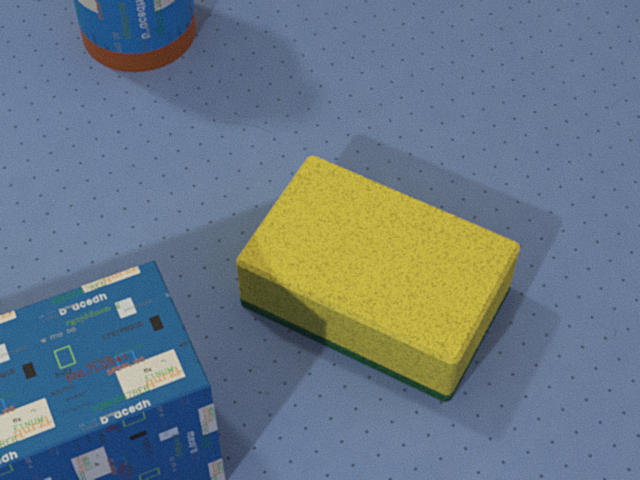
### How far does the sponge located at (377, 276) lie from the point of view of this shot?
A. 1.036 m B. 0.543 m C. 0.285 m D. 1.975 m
B.

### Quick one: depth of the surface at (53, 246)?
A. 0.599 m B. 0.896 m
A.

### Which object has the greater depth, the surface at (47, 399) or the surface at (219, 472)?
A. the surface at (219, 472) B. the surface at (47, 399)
A.

